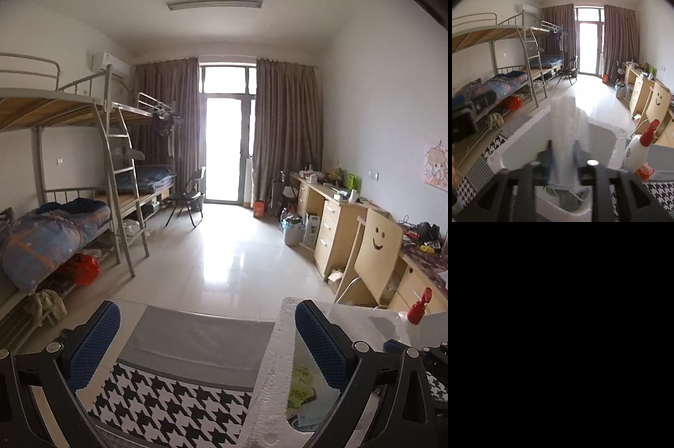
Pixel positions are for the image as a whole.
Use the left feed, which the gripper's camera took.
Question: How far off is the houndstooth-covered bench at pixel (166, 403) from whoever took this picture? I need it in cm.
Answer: 21.3

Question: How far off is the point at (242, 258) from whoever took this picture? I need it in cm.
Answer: 209.4

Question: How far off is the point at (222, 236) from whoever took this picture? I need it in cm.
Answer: 255.0

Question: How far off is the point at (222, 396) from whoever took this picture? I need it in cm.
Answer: 23.4

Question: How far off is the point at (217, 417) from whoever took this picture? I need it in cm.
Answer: 20.1

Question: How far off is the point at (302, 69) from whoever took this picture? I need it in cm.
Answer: 275.9

